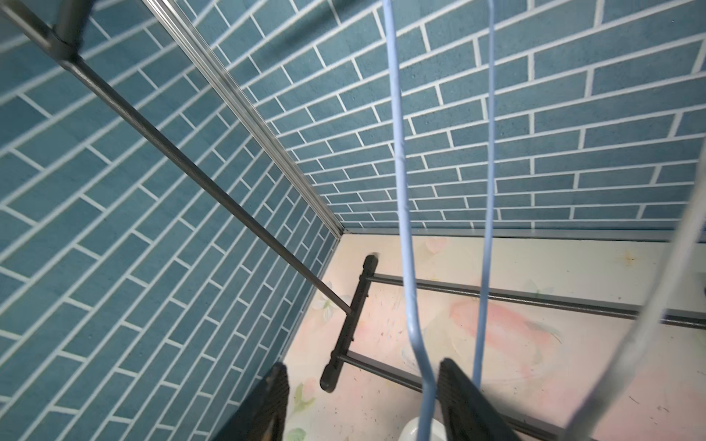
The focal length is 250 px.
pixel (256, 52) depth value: 49.0 centimetres
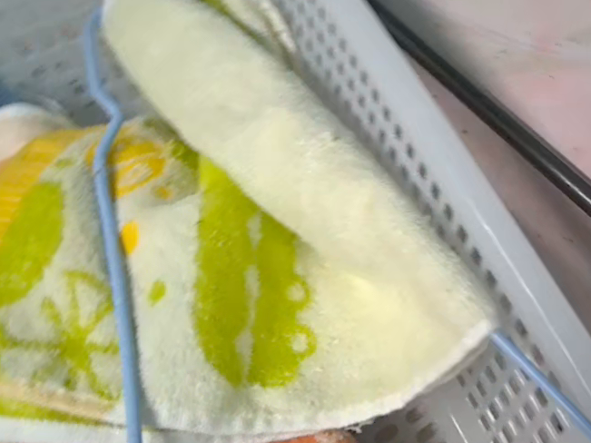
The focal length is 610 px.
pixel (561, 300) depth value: 20.4 centimetres
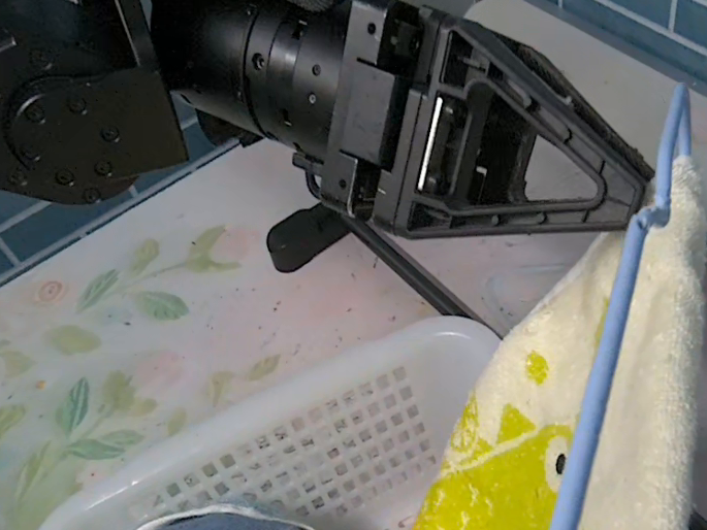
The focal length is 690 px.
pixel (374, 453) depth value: 40.9 centimetres
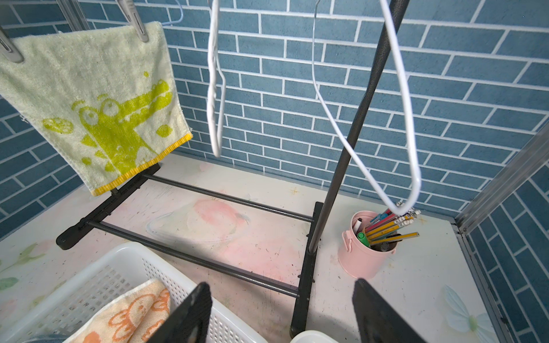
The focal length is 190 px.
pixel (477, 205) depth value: 52.1 centimetres
